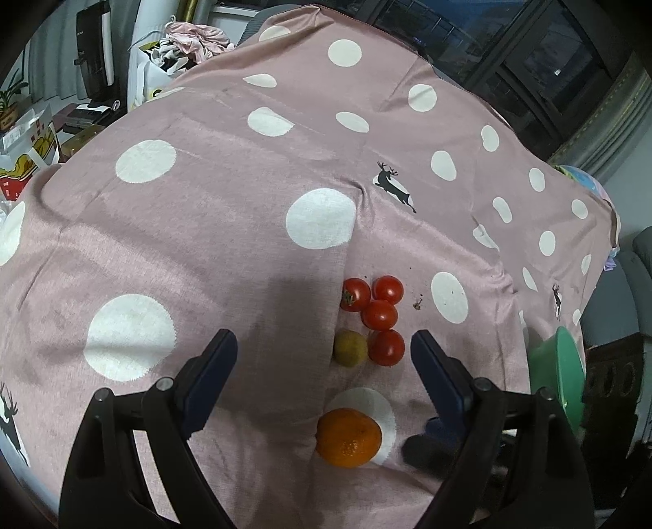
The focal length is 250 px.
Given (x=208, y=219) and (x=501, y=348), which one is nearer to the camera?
(x=208, y=219)

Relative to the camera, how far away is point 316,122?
13.76 inches

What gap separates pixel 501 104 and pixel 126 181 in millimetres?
1585

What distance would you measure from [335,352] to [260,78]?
1.594 ft

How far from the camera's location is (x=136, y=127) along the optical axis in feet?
0.649

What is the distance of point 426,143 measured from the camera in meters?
0.423

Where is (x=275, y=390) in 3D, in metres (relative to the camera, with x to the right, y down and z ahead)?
(-0.029, 0.070, 0.127)

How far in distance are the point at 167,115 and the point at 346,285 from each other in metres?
0.295

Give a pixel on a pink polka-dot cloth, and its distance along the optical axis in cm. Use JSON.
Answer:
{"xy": [204, 228], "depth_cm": 18.2}

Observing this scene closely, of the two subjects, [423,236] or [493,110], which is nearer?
[423,236]

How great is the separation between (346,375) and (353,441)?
0.062 meters

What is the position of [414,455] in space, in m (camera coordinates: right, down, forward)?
(0.043, 0.094, 0.092)

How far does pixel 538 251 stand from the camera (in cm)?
47.4

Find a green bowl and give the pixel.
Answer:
[558, 374]

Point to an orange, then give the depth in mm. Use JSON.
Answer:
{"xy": [349, 438], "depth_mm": 113}

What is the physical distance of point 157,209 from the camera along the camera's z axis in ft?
0.556

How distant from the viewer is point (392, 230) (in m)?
0.266

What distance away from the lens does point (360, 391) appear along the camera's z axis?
16.9 centimetres

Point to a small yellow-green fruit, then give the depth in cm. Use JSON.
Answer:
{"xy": [351, 348], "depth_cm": 16.4}

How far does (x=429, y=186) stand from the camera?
15.24 inches

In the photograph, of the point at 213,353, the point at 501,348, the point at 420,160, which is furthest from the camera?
the point at 420,160
